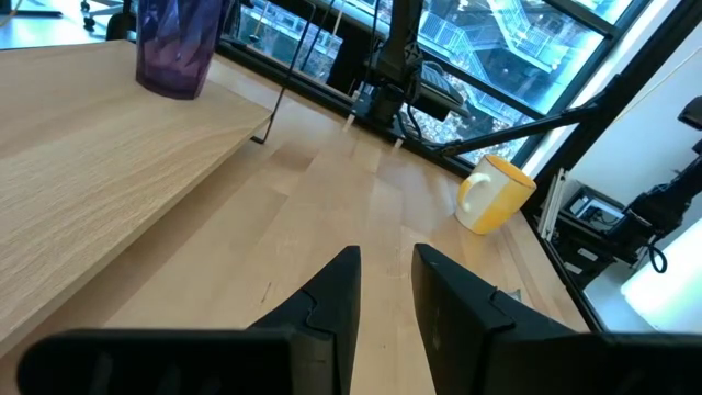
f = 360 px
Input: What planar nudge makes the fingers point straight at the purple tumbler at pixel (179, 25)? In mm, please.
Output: Left: 177 millimetres and up: 98 millimetres
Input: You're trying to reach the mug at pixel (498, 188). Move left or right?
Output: Right
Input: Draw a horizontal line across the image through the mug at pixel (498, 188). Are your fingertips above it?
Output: No
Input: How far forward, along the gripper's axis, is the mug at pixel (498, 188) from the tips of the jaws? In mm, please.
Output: 375 millimetres
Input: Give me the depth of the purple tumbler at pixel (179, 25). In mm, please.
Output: 333 millimetres
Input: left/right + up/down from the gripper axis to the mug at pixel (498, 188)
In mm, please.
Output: Right: 190 millimetres and down: 96 millimetres
